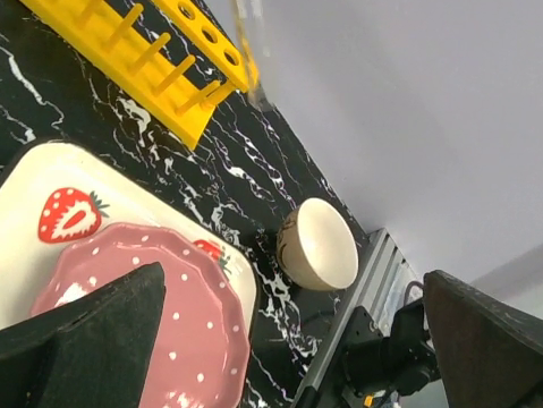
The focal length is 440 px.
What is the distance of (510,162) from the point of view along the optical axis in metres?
0.665

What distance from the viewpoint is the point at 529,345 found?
0.082 m

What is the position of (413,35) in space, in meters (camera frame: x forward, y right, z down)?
(0.648, 0.210, -0.248)

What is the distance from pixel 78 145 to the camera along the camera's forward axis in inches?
15.68

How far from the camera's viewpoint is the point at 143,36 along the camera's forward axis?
549 mm

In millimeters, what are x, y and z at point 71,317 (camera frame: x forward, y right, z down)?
(99, -44, 25)

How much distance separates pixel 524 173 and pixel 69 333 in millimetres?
723

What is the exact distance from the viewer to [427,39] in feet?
2.106

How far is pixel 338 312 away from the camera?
62.1cm

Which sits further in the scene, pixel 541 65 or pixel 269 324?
pixel 541 65

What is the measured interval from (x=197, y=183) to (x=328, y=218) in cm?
17.3

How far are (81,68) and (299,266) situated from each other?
0.309 m

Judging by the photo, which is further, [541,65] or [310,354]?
[541,65]

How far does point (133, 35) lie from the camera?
0.513m

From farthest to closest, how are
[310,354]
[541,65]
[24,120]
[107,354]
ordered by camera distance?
1. [541,65]
2. [310,354]
3. [24,120]
4. [107,354]

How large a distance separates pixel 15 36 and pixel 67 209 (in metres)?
0.173

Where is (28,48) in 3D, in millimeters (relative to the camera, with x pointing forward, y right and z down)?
(427, -223, -144)

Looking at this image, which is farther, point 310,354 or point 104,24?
point 310,354

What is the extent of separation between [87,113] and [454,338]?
416 millimetres

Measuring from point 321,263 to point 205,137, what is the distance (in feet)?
0.695

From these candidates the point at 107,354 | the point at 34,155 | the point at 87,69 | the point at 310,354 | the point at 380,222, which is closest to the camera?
the point at 107,354

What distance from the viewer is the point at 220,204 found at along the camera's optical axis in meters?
0.524

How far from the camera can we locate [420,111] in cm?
69.3
